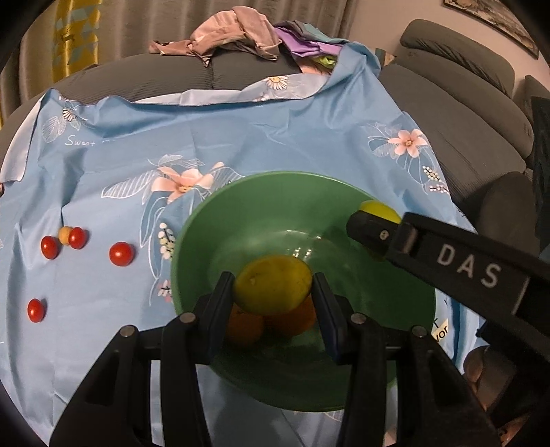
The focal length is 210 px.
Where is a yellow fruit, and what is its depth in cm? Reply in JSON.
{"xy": [272, 284], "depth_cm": 10.0}
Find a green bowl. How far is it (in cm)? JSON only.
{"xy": [298, 215], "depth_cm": 23.4}
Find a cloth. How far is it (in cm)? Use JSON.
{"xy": [107, 137], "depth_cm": 35.8}
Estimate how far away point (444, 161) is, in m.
0.432
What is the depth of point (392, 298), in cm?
17.0
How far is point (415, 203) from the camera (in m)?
0.343
